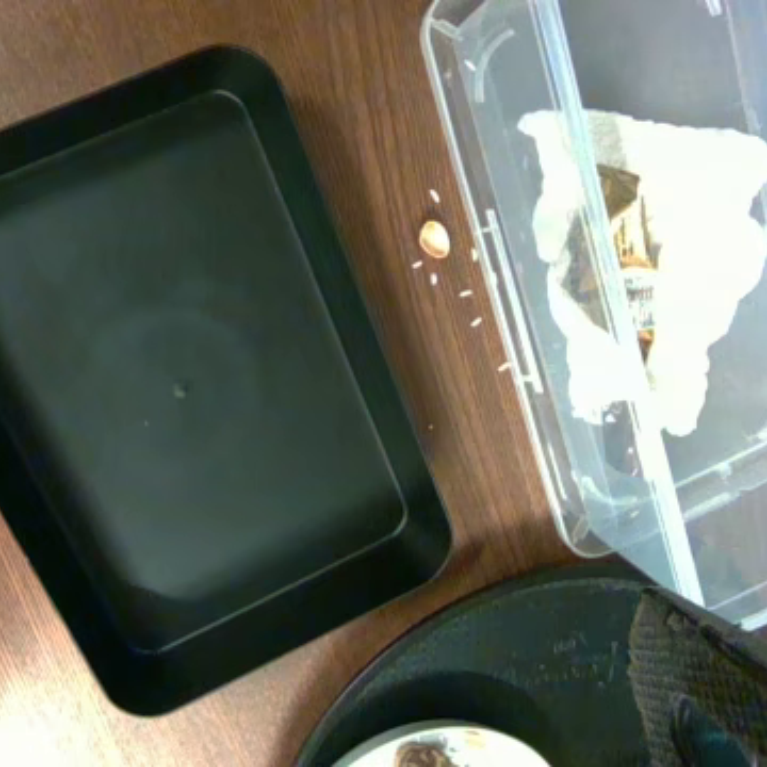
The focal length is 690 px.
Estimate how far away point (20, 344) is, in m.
0.328
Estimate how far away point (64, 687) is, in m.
0.360
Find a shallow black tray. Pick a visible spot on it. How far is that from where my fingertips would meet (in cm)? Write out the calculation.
Where the fingertips would meet: pixel (293, 630), depth ≈ 9.5 cm
Shallow black tray: pixel (101, 256), depth ≈ 32.8 cm
Ahead = object depth − fingertip depth = 32.8 − 9.5 = 23.3 cm
Right of the fingertips ≈ -9.4 cm
Down from the fingertips ≈ -9.5 cm
Distance = √(ahead² + right² + down²) = √(23.3² + (-9.4)² + (-9.5)²) = 26.9 cm
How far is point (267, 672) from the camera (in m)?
0.384
